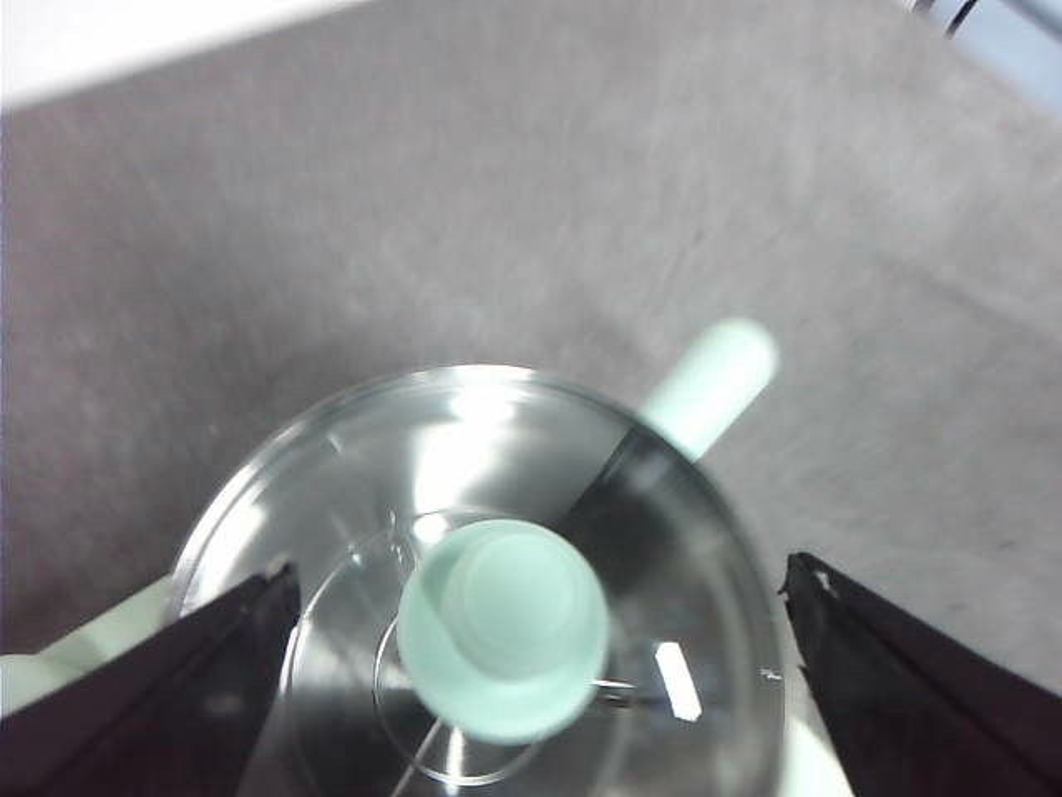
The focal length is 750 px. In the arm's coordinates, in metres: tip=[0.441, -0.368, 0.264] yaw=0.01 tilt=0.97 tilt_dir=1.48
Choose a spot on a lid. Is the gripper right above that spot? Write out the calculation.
Lid: pixel (374, 480)
Spot straight below the gripper: (519, 654)
Offset right in the picture ~ -0.039 m
Offset up in the picture ~ 0.063 m
Picture right, in the arm's axes = (cos(yaw), sin(yaw)) = (cos(0.01), sin(0.01)) = (1.000, 0.010)
Picture up, in the arm's axes = (-sin(yaw), cos(yaw)) = (-0.010, 1.000)
Move = offset right * picture right + offset up * picture up = -0.039 * (1.000, 0.010) + 0.063 * (-0.010, 1.000) = (-0.040, 0.063) m
Goal = tip + move = (0.441, -0.368) + (-0.040, 0.063) = (0.401, -0.305) m
Distance to move = sqrt((-0.040)**2 + 0.063**2) = 0.075 m
Lined up (within 0.02 m)? 0.075 >= 0.02, so no
